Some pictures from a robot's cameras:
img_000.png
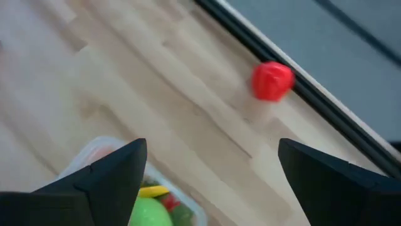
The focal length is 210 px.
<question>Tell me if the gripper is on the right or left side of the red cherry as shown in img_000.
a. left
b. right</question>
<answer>a. left</answer>
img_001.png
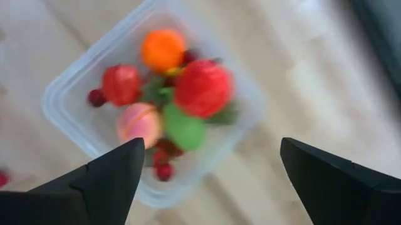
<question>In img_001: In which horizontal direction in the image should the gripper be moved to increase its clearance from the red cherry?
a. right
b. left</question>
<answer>a. right</answer>
